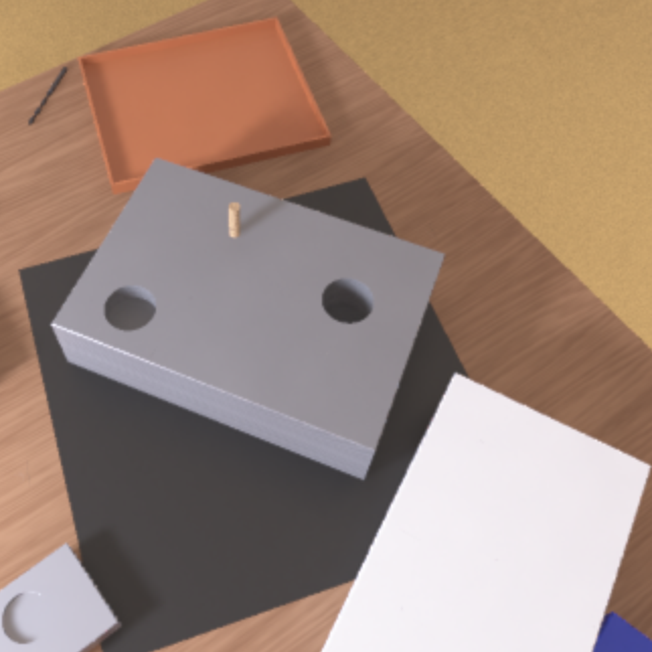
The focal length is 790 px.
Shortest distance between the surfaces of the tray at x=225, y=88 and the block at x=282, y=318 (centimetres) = 1.9 centimeters
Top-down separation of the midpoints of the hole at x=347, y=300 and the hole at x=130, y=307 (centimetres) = 13.9 centimeters
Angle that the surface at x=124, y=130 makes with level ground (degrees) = 0 degrees
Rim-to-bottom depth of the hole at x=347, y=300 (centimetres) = 3.7 centimeters
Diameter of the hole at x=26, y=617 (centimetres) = 2.8 centimeters
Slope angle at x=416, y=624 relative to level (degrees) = 0 degrees
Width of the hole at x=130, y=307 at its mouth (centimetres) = 3.3 centimeters
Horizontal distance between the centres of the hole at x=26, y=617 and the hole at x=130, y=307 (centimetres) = 18.6 centimeters
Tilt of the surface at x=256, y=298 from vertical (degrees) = 90 degrees
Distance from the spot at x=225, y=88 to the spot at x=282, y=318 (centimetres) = 26.0 centimeters
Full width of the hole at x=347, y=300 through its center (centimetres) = 3.4 centimeters
